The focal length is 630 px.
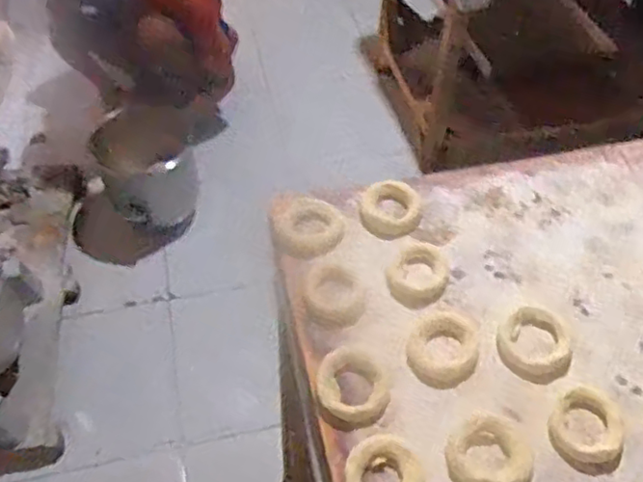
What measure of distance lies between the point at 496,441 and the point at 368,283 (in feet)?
0.584

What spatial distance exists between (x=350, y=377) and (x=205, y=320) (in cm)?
121.7

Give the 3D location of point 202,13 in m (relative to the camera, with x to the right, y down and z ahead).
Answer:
(-0.362, -0.698, 1.925)

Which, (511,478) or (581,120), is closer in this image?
(511,478)

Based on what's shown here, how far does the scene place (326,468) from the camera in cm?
48.9

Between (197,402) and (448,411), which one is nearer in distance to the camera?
(448,411)

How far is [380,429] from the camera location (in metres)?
0.503

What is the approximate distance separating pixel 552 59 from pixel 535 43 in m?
0.078

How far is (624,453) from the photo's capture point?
1.611ft

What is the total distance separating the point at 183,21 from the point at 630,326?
1.636 metres

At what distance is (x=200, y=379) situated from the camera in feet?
5.516

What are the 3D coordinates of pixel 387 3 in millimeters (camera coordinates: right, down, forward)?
(224, -812, 2132)

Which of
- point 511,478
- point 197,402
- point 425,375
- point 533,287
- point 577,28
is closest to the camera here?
point 511,478

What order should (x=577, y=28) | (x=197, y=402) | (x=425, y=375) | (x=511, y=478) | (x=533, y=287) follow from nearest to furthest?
(x=511, y=478), (x=425, y=375), (x=533, y=287), (x=197, y=402), (x=577, y=28)

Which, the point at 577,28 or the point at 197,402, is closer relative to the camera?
the point at 197,402

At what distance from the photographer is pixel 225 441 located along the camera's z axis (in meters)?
1.407

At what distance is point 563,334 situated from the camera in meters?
0.547

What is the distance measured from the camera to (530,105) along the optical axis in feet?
6.662

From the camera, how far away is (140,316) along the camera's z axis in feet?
5.739

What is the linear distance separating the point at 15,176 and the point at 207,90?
61.9 cm

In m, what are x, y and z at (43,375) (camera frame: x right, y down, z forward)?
(-0.636, 0.309, 1.453)

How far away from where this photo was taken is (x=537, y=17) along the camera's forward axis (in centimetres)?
188.1

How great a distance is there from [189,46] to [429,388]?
5.318 feet
